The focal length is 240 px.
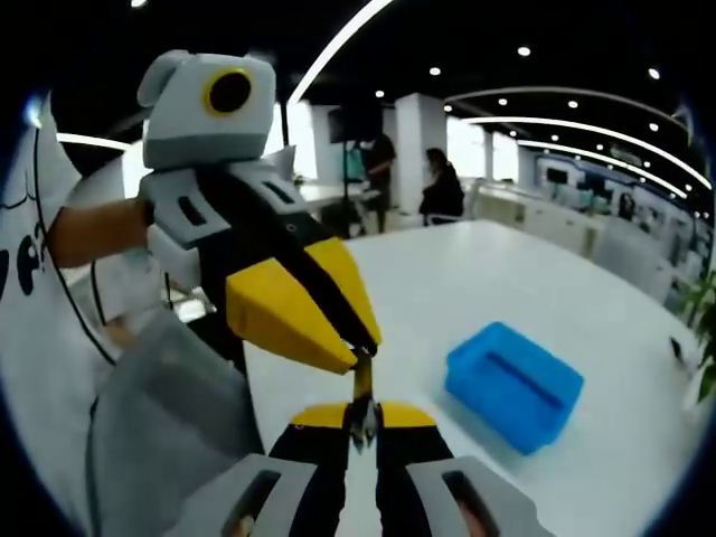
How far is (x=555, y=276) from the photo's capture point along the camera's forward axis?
1.743 feet

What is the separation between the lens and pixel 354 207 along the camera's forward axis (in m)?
2.305

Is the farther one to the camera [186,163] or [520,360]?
[520,360]

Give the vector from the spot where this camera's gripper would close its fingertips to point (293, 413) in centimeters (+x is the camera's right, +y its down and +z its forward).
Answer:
(-8.8, 9.8, 13.1)

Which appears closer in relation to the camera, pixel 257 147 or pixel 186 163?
pixel 186 163

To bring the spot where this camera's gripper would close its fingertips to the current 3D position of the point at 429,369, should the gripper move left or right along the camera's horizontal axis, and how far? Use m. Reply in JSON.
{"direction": "right", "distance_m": 0.092}

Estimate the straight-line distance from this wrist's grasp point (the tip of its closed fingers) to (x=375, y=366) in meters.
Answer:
0.208

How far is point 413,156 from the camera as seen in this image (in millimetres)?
3496

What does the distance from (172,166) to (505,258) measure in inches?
31.07

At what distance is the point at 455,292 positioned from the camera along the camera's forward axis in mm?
491

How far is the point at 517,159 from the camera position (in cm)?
453.3

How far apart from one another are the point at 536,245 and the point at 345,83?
3.890m

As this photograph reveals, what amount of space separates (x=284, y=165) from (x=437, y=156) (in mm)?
1452

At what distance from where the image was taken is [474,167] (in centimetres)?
439.0

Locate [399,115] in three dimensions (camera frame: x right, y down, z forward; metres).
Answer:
(0.675, -2.959, 3.358)

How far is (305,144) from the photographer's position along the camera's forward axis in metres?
3.659

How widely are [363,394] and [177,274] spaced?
0.287 ft

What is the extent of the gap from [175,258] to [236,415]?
0.265m

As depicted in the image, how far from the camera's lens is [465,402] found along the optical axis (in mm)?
247

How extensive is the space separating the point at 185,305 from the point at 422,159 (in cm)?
374.7

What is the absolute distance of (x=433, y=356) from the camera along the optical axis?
335 millimetres

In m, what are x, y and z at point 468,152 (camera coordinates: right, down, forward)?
(2.303, -2.849, 4.180)

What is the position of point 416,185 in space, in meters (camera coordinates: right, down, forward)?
(0.928, -1.671, 3.669)

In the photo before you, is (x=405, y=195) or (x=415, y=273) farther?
(x=405, y=195)

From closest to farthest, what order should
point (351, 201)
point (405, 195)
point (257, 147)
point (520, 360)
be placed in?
1. point (257, 147)
2. point (520, 360)
3. point (351, 201)
4. point (405, 195)

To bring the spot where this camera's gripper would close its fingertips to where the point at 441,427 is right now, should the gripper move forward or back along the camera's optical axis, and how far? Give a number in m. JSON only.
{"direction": "forward", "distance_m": 0.103}

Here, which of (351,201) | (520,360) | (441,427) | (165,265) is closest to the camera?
(165,265)
